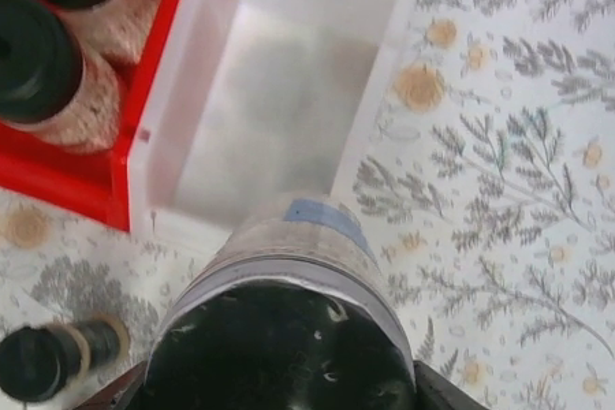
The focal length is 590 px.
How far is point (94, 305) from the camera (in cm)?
40.9
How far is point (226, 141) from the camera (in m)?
0.40
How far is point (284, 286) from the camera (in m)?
0.11
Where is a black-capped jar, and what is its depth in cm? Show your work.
Location: (28, 75)
Edges: (1, 121), (65, 25)
Size in the image = sqrt((65 - 1)^2 + (121 - 25)^2) = 115 px
True size: about 5.8 cm
Depth = focal length * true size / size in the image = 590 * 5.8 / 115 = 29.8 cm
